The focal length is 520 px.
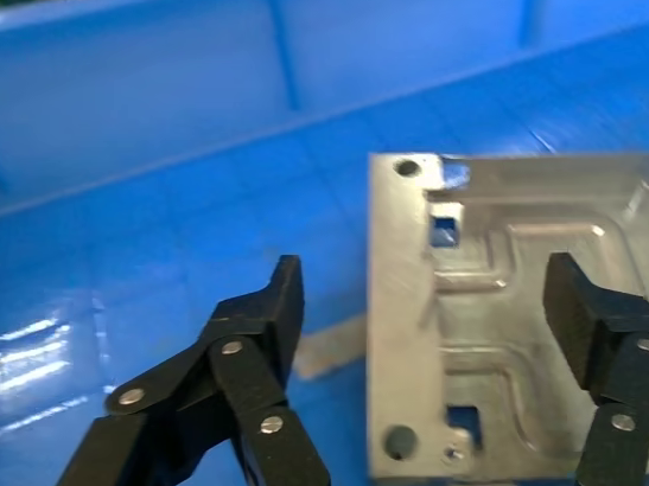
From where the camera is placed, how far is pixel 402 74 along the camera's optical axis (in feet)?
0.952

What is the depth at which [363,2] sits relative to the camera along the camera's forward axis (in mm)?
254

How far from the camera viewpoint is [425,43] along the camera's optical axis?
0.920ft

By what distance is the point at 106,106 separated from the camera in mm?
253

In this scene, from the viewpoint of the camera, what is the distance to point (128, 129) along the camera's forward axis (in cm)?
26.4

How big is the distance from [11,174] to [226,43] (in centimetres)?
12.0

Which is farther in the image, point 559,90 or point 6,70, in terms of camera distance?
point 559,90

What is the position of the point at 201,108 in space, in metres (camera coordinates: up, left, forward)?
(0.067, 0.060, 0.267)

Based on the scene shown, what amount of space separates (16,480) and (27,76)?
6.25 inches

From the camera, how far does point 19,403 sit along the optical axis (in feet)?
0.680

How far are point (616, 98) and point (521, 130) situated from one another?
0.066m

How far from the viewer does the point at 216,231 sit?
0.824 ft

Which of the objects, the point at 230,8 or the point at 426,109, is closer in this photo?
the point at 230,8

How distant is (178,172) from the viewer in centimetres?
28.0

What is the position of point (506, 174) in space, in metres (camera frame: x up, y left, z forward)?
(0.027, -0.071, 0.196)

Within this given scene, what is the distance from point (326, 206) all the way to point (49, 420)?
0.141 metres

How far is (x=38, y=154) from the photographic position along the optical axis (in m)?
0.260

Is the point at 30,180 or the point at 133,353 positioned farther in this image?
the point at 30,180

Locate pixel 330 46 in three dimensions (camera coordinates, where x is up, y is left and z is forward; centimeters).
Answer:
(10.0, -0.4, 26.4)

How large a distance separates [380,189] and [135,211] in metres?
0.132

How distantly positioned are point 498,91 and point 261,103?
13.7 cm
